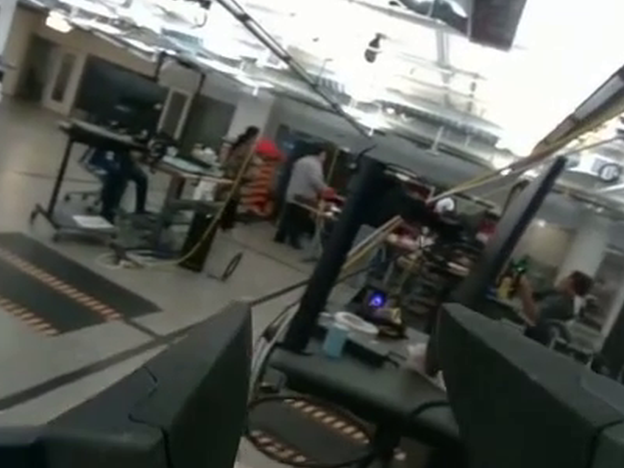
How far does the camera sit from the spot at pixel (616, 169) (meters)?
It's about 4.882 meters away.
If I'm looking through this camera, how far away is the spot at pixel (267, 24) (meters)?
Close to 5.313 meters.
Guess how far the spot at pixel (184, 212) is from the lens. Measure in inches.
189.1 inches from the camera.
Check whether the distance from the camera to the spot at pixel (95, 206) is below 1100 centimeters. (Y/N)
Y
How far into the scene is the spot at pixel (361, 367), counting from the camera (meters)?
The spot at pixel (361, 367) sits about 1.030 meters away.
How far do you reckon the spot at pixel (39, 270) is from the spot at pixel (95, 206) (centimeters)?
It comes to 134.7 centimeters.
